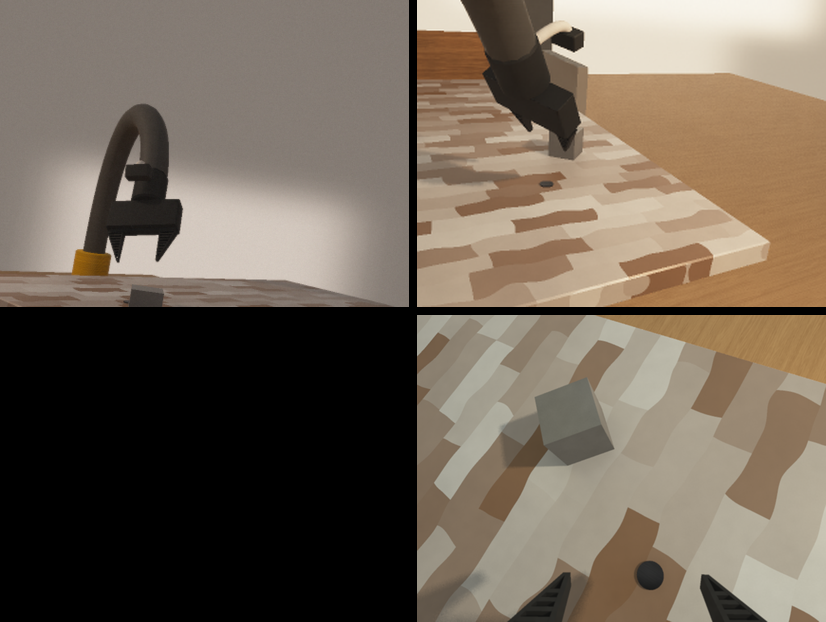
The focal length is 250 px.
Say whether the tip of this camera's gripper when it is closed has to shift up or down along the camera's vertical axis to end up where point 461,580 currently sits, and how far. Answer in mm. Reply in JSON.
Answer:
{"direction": "down", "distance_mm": 41}

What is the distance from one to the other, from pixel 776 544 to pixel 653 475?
10.4cm

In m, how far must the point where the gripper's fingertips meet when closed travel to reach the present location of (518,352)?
0.28

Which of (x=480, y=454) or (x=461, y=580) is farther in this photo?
(x=480, y=454)

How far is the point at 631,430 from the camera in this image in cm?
22.9

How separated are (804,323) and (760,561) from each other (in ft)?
4.39

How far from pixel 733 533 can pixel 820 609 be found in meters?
0.07

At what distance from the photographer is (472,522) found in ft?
0.75

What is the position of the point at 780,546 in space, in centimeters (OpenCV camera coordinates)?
(11.4, 5.6, 17.6)

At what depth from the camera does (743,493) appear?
19.3 centimetres

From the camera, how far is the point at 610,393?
0.25m

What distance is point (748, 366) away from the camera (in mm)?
227

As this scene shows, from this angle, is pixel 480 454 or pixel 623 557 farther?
pixel 480 454

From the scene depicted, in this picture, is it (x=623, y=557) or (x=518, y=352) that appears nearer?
(x=623, y=557)

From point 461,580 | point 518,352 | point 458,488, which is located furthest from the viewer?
point 518,352

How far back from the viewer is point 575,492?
8.62 inches

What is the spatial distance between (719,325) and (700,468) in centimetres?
122.6

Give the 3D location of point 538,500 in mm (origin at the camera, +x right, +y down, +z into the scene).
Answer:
(-75, 29, 223)

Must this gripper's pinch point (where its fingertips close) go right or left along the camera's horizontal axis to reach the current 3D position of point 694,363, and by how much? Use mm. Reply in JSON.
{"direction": "right", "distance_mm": 64}

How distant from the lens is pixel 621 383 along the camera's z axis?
0.25m

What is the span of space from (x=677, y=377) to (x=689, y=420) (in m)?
0.05

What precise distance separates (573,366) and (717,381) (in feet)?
0.49

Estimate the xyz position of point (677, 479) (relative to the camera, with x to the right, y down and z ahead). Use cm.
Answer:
(4.7, 1.0, 20.6)

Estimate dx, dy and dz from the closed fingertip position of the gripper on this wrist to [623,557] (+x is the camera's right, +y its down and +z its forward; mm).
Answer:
(-5, 15, 71)

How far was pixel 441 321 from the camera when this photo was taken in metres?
0.34

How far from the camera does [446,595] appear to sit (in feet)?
0.69

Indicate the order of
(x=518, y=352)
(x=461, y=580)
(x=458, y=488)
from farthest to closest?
(x=518, y=352) > (x=458, y=488) > (x=461, y=580)
